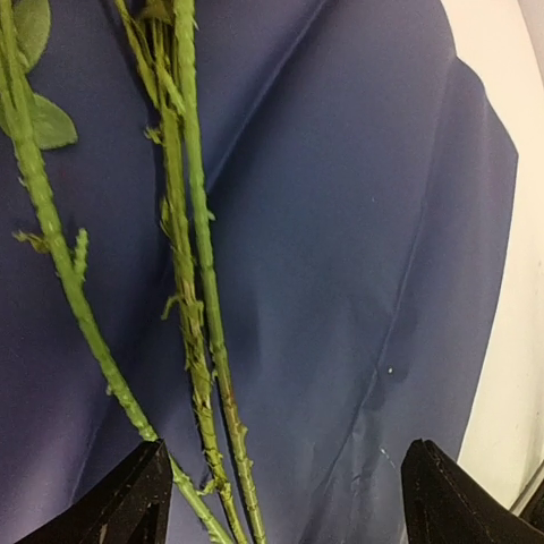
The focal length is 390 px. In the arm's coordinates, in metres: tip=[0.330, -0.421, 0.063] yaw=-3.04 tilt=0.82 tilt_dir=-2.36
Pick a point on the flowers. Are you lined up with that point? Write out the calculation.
Flowers: pixel (185, 282)
Where the gripper would land, going straight down: (202, 407)
Gap right in the image ≈ -0.007 m
Gap up in the image ≈ 0.047 m
Image right, in the arm's axes = (cos(yaw), sin(yaw)) = (cos(-3.04), sin(-3.04)) = (-0.995, -0.101)
Image up, in the arm's axes = (-sin(yaw), cos(yaw)) = (0.101, -0.995)
Move = gap right × image right + gap up × image up = -0.007 × (-0.995, -0.101) + 0.047 × (0.101, -0.995) = (0.012, -0.046) m
Goal = tip + move = (0.330, -0.421) + (0.012, -0.046) = (0.342, -0.467) m
Distance to move = √(0.012² + (-0.046)²) = 0.048 m
Lined up (within 0.02 m)? 0.048 ≥ 0.02, so no
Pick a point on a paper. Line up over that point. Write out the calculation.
Paper: pixel (392, 228)
Where the gripper would land, going straight down: (202, 407)
Gap right in the image ≈ 0.113 m
Gap up in the image ≈ 0.075 m
Image right, in the arm's axes = (cos(yaw), sin(yaw)) = (cos(-3.04), sin(-3.04)) = (-0.995, -0.101)
Image up, in the arm's axes = (-sin(yaw), cos(yaw)) = (0.101, -0.995)
Move = gap right × image right + gap up × image up = 0.113 × (-0.995, -0.101) + 0.075 × (0.101, -0.995) = (-0.105, -0.086) m
Goal = tip + move = (0.330, -0.421) + (-0.105, -0.086) = (0.225, -0.507) m
Distance to move = √((-0.105)² + (-0.086)²) = 0.136 m
Lined up before the move (within 0.02 m)? 0.136 ≥ 0.02, so no
